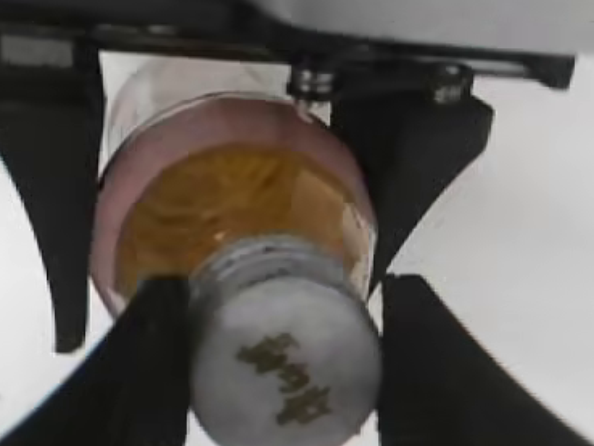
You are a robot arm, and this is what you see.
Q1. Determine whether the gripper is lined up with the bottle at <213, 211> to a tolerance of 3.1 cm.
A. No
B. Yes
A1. B

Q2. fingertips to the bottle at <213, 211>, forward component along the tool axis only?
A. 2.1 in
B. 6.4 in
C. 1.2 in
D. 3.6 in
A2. C

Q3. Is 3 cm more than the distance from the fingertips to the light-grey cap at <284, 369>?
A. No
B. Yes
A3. B

